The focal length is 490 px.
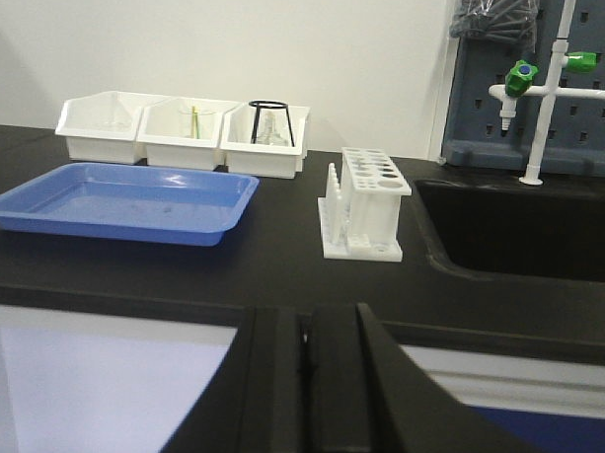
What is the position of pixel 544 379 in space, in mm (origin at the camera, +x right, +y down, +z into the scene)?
(249, 158, 514)

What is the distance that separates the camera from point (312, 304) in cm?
51.6

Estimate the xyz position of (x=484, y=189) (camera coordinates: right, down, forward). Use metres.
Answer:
(0.358, -0.072, 0.965)

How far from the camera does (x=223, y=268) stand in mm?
578

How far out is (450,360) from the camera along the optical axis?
0.518 m

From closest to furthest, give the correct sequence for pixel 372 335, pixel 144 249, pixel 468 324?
pixel 372 335, pixel 468 324, pixel 144 249

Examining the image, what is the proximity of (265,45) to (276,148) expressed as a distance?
0.344 meters

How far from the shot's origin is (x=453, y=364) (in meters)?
0.520

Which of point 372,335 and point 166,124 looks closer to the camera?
point 372,335

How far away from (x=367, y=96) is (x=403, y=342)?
75.9 cm

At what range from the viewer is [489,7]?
0.962 m

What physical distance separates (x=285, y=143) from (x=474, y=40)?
46.1 cm

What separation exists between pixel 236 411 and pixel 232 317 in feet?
1.426

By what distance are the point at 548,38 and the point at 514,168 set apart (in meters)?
0.278

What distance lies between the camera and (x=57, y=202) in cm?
73.9

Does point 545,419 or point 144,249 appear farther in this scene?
point 144,249

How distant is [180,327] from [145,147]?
55.9cm

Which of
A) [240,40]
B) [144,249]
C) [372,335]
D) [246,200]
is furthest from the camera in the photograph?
[240,40]

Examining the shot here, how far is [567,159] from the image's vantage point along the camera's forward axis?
1045 mm

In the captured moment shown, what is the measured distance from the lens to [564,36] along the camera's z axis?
907mm

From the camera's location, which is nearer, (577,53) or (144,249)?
(144,249)

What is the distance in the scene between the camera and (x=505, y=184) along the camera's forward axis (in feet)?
3.251

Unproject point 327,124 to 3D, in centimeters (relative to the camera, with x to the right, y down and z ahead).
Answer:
(5.9, -24.3, 116.3)
